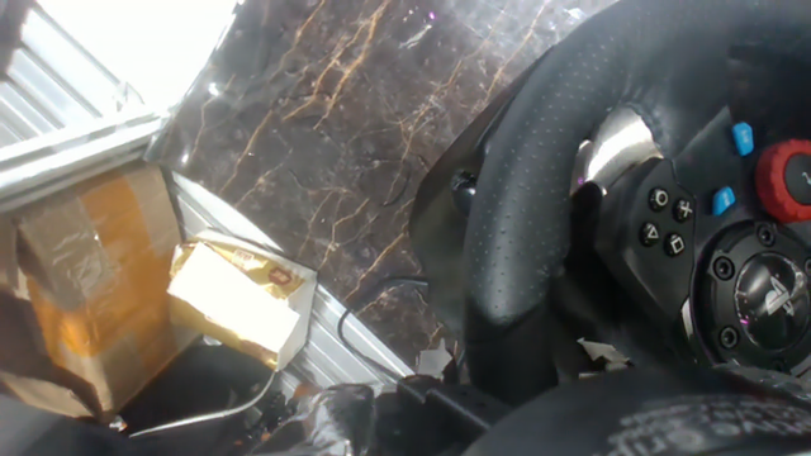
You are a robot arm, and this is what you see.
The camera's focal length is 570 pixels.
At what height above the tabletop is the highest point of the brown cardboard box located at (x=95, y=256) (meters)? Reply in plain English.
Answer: Measured up from the tabletop, the highest point of the brown cardboard box located at (x=95, y=256) is at 0.146 m.
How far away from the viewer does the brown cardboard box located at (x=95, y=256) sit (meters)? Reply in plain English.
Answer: From the look of it, the brown cardboard box located at (x=95, y=256) is 0.462 m from the camera.
